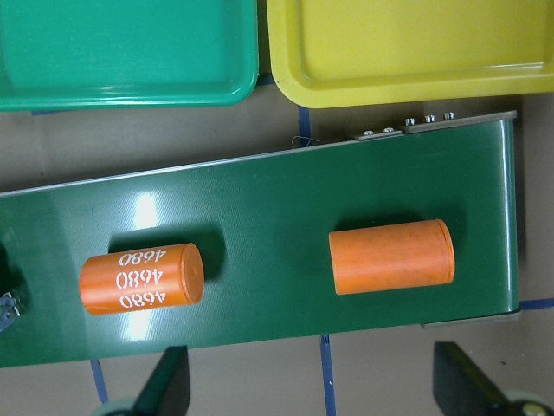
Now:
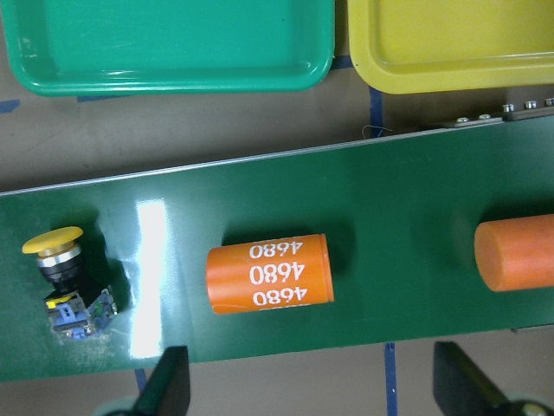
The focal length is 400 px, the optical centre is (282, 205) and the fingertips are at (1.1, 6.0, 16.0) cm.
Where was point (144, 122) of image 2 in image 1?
[93, 134]
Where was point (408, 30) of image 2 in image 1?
[329, 49]
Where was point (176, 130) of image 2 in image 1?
[121, 141]
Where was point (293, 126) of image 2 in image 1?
[227, 137]
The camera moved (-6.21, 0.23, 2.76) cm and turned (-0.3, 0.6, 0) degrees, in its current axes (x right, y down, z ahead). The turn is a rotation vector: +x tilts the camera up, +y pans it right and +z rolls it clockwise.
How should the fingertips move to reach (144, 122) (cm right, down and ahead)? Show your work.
Same point in image 1: (93, 134)
Lens distortion: small
With the camera's turn undone = (93, 134) rotated by (0.3, -0.6, 0) degrees = (88, 131)
Parallax in x = 88 - 144 = -56 px
Pixels from centre = 88 - 282 = -194 px
Depth = (focal length * move right - pixels from centre * move ahead) / parallax = (400 * (-6.21) - (-194) * 2.76) / (-56) = (-2484 - (-535.44)) / (-56) = -1948.56 / (-56) = 34.8 cm
Right of the camera = (x - centre x) * depth / focal length = (144 - 282) * 34.8 / 400 = -12.0 cm
Down from the camera = (y - centre y) * depth / focal length = (122 - 205) * 34.8 / 400 = -7.2 cm
Offset = (right, down, depth) - fingertips = (-12.0, -7.2, 34.8) - (1.1, 6.0, 16.0) = (-13.1, -13.2, 18.8) cm
Between the fingers? no
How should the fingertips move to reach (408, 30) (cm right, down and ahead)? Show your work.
Same point in image 1: (329, 49)
Lens distortion: small
With the camera's turn undone = (329, 49) rotated by (0.3, -0.6, 0) degrees = (325, 47)
Parallax in x = 325 - 408 = -83 px
Pixels from centre = 325 - 282 = 43 px
Depth = (focal length * move right - pixels from centre * move ahead) / parallax = (400 * (-6.21) - 43 * 2.76) / (-83) = (-2484 - 118.68) / (-83) = -2602.68 / (-83) = 31.4 cm
Right of the camera = (x - centre x) * depth / focal length = (408 - 282) * 31.4 / 400 = 9.9 cm
Down from the camera = (y - centre y) * depth / focal length = (30 - 205) * 31.4 / 400 = -13.7 cm
Offset = (right, down, depth) - fingertips = (9.9, -13.7, 31.4) - (1.1, 6.0, 16.0) = (8.8, -19.7, 15.4) cm
Between the fingers? no
